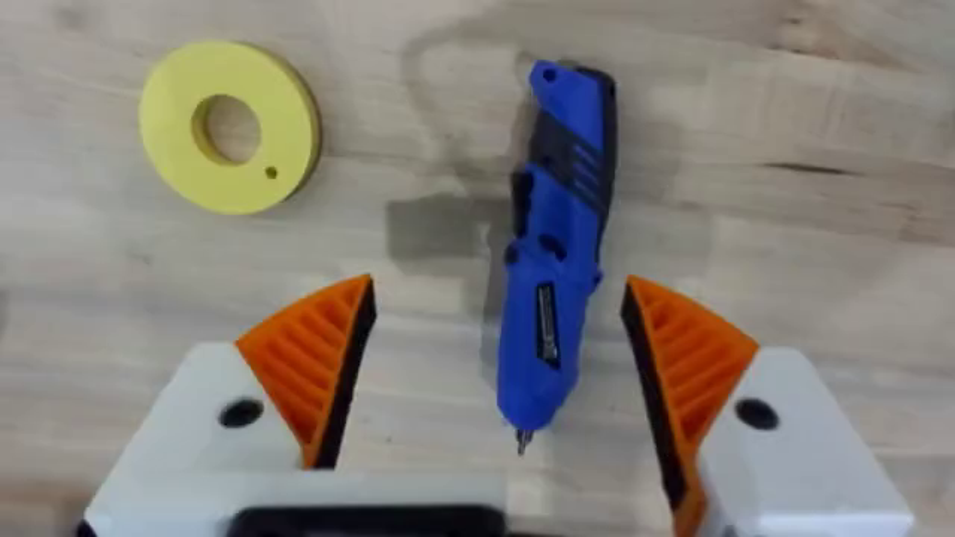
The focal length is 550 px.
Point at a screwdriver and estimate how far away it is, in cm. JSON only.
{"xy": [555, 284], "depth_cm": 28.8}
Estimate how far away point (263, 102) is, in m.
0.282
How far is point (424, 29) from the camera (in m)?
0.287
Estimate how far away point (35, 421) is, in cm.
35.6
